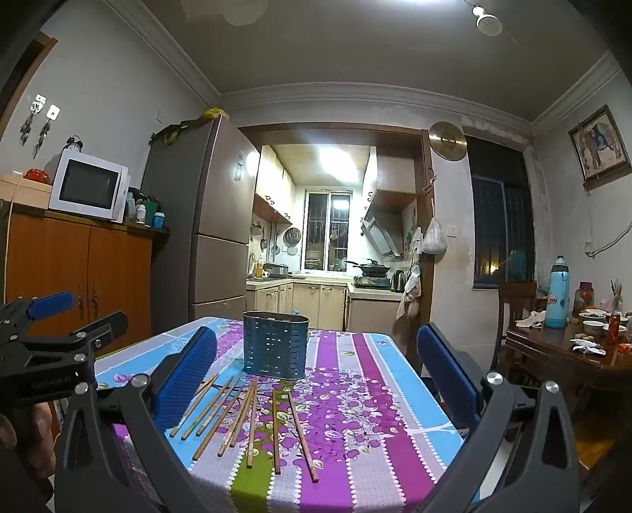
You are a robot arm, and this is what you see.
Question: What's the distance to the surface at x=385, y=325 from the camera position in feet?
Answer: Approximately 6.2 feet.

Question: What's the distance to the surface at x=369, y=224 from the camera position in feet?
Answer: Approximately 9.8 feet.

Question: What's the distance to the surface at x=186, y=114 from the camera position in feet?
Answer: Approximately 5.0 feet.

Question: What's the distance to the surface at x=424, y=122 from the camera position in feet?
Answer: Approximately 5.4 feet.

